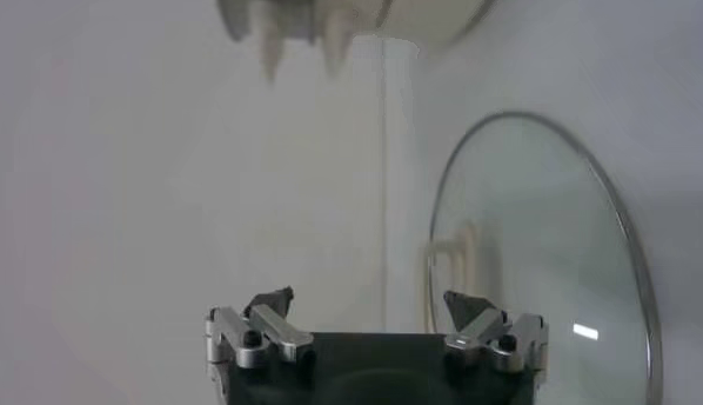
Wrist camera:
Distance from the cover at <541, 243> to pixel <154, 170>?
~57.2cm

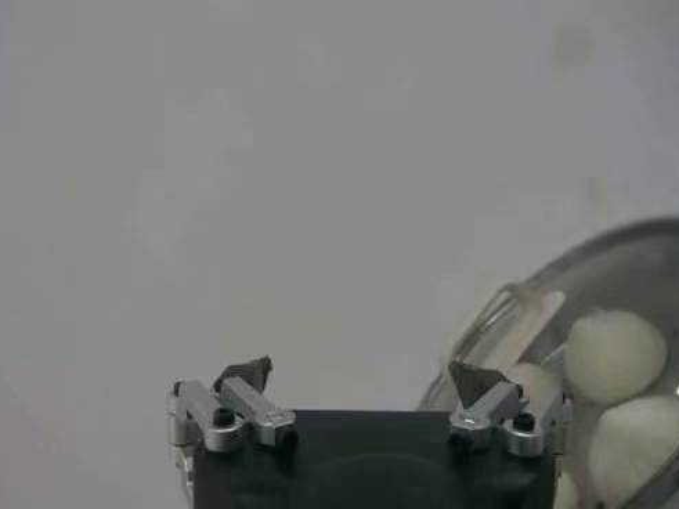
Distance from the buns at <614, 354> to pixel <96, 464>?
~64.0cm

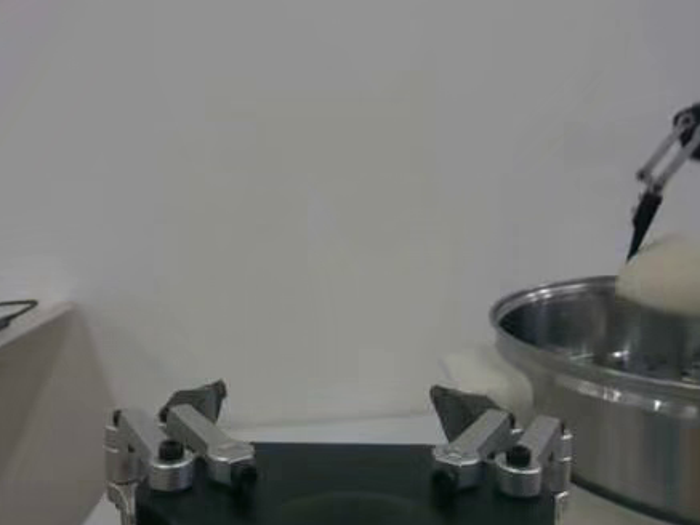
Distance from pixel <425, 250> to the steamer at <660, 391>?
~43.4cm

